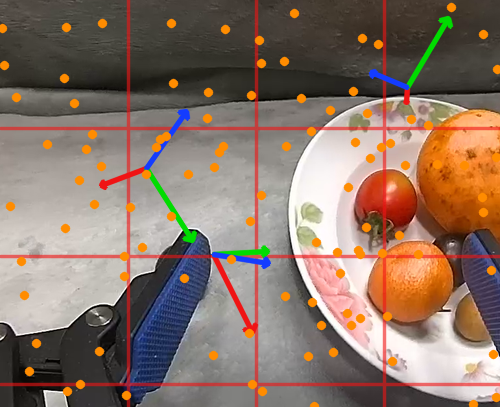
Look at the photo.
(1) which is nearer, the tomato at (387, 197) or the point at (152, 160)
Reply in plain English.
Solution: Should be the tomato at (387, 197).
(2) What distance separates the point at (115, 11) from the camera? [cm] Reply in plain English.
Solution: It's 17.8 cm away.
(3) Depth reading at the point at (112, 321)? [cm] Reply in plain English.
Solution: The camera is 8.5 cm from the point at (112, 321).
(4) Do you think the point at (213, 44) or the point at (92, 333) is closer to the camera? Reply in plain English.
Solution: It's the point at (92, 333).
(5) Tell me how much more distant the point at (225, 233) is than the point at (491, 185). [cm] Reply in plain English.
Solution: The point at (225, 233) is farther by 3.9 cm.
